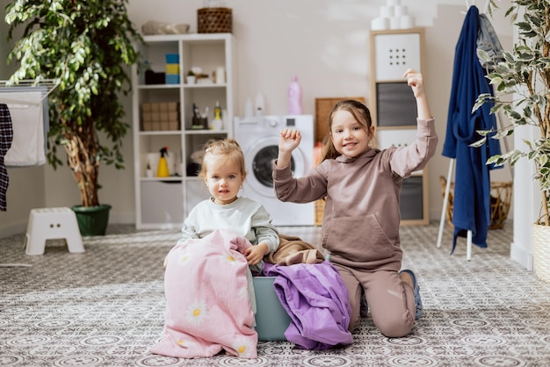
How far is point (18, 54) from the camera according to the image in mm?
4535

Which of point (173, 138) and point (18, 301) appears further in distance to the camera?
point (173, 138)

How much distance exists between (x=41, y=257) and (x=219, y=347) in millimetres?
2268

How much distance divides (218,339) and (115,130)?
325 cm

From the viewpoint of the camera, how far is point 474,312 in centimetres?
252

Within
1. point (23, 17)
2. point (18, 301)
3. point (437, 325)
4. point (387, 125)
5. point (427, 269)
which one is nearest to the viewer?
point (437, 325)

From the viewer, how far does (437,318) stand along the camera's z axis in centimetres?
245

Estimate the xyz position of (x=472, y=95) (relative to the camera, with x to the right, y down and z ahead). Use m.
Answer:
(1.02, -0.45, 3.59)

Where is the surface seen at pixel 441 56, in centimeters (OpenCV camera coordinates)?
(132, -101, 553)

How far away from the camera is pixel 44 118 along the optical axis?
379 cm

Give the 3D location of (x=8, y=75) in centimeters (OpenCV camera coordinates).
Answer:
(-193, -79, 505)

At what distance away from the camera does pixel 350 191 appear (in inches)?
94.3

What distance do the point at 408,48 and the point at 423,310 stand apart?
118 inches

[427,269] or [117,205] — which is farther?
[117,205]

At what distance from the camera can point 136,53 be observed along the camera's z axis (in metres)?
4.95

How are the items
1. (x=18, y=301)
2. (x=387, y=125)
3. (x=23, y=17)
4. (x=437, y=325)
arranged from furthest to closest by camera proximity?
(x=387, y=125)
(x=23, y=17)
(x=18, y=301)
(x=437, y=325)

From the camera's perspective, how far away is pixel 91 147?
4977 mm

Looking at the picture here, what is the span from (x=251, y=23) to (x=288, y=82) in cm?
56

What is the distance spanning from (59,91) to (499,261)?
296 cm

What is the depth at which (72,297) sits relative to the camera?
2945 millimetres

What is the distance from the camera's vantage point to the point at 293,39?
564 centimetres

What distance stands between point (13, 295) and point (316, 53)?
3.39 metres

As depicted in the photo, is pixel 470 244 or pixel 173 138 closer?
pixel 470 244
